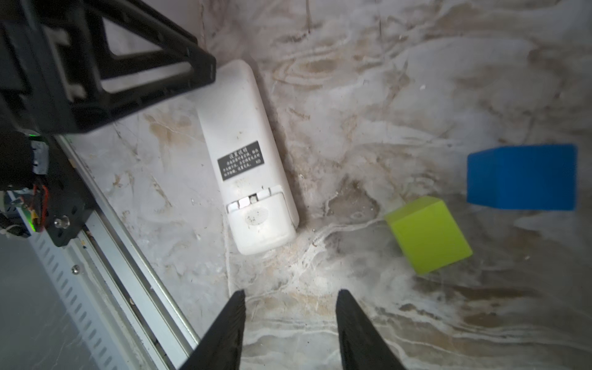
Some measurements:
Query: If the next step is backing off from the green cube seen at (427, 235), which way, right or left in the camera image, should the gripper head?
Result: left
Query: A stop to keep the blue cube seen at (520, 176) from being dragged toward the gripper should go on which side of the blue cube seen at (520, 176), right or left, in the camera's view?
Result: left
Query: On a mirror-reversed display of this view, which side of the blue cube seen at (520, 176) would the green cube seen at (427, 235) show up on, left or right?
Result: right
